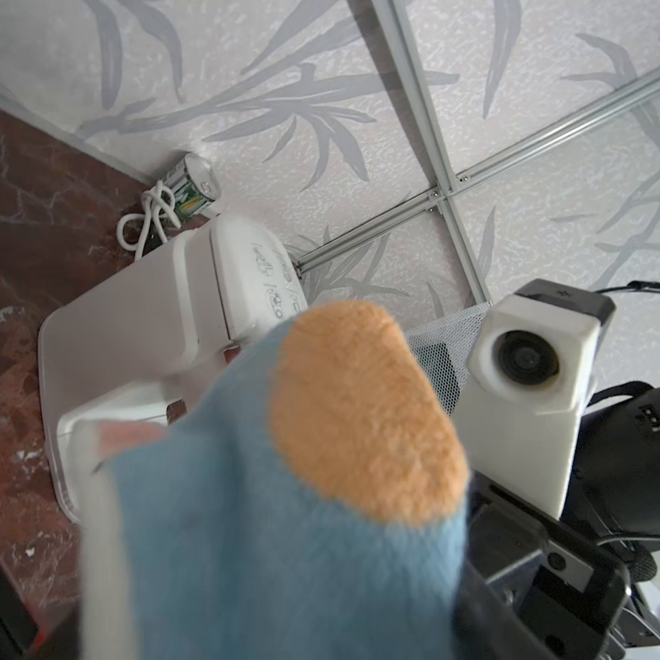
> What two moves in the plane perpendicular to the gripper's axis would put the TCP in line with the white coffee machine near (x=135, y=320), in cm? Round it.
12 left; 4 down
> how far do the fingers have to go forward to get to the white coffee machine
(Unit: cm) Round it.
20
